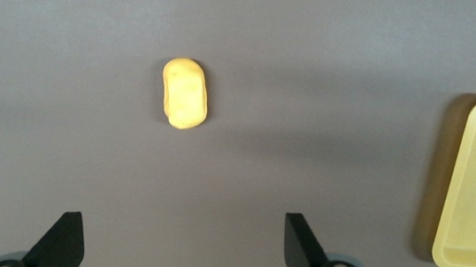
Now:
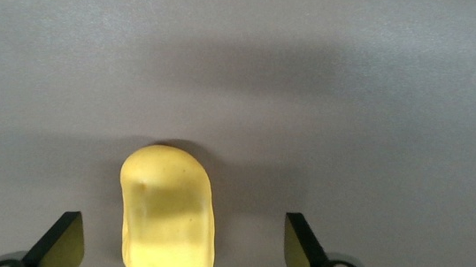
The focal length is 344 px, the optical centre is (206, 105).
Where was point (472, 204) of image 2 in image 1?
[337, 92]
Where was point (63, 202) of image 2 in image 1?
[144, 95]
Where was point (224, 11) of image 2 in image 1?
[215, 4]
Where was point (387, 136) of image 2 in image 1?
[293, 60]
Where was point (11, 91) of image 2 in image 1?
[121, 44]
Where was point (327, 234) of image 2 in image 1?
[268, 109]
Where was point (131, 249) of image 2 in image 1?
[178, 104]
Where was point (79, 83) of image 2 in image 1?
[151, 39]
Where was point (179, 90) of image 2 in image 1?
[196, 41]
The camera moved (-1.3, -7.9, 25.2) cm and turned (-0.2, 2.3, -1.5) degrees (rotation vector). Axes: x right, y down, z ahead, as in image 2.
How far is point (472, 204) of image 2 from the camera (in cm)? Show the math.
In image 1: (337, 92)
Lens distortion: small
Corrected for the turn = (337, 92) rotated by (0.2, -2.3, 1.5) degrees = (322, 94)
Disparity in x = 322 - 472 = -150 px
Pixels from centre = 322 - 206 = 116 px
Depth = (focal length * move right - pixels from centre * move ahead) / disparity = (344 * (-1.3) - 116 * 25.2) / (-150) = (-447.2 - 2923.2) / (-150) = -3370.4 / (-150) = 22.5 cm
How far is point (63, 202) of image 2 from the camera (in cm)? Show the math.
In image 1: (144, 95)
Lens distortion: small
Corrected for the turn = (144, 95) rotated by (0.2, -2.3, 1.5) degrees = (130, 92)
Disparity in y = 92 - 202 = -110 px
Pixels from centre = 92 - 105 = -13 px
Depth = (focal length * move down - pixels from centre * move ahead) / disparity = (344 * (-7.9) - (-13) * 25.2) / (-110) = (-2717.6 - (-327.6)) / (-110) = -2390 / (-110) = 21.7 cm
